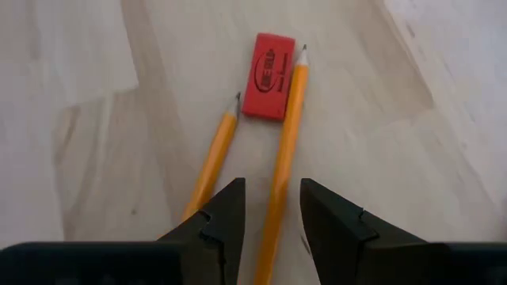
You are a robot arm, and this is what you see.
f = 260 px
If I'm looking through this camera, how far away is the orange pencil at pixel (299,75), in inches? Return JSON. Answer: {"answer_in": 4.7}
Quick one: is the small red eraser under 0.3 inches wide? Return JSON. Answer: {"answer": false}
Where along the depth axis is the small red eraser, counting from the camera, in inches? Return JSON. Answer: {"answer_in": 4.6}
